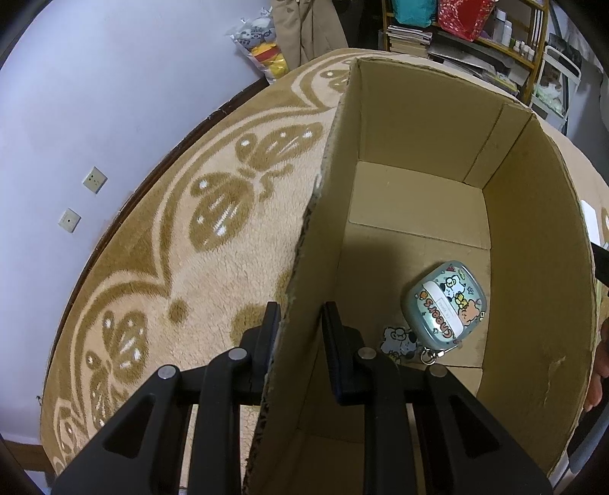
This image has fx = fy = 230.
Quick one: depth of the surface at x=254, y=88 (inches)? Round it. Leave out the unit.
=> 40
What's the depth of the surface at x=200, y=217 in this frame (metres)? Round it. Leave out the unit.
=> 0.24
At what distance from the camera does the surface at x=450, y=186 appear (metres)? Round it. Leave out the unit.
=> 0.18
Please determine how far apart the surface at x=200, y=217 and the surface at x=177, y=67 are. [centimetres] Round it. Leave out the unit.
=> 91
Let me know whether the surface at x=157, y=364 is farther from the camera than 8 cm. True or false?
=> True.
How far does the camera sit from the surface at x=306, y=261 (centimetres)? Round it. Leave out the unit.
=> 7
